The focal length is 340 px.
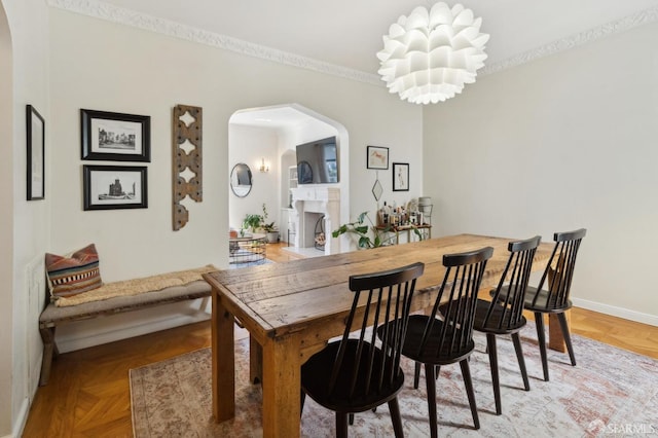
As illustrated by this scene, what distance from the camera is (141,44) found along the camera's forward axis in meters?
2.88

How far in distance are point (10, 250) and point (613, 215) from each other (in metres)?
4.62

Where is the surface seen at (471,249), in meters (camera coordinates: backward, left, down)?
(-2.57, -1.09, 0.23)

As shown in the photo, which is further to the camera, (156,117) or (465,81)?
(156,117)

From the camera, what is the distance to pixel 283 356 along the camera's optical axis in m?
1.22

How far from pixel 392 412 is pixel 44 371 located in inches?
88.8

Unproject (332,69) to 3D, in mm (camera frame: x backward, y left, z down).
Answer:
(-4016, -43, -1792)

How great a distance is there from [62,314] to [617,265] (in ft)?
15.6

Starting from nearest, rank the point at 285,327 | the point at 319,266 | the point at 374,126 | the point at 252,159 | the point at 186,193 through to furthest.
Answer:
the point at 285,327 → the point at 319,266 → the point at 186,193 → the point at 374,126 → the point at 252,159

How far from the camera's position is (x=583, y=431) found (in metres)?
1.75

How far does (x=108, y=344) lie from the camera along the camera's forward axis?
9.14ft

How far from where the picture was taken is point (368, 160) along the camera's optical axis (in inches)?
177

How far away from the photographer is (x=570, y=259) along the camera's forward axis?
2262 mm

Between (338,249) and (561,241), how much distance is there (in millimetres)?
2946

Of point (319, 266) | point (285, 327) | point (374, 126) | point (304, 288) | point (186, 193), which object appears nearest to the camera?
point (285, 327)

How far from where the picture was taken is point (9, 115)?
63.6 inches

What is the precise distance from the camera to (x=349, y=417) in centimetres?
178

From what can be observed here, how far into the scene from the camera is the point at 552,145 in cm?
366

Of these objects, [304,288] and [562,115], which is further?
[562,115]

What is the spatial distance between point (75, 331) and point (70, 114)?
5.65ft

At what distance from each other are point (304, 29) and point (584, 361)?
3.58m

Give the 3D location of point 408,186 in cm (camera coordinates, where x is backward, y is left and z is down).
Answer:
(-499, -119, -48)
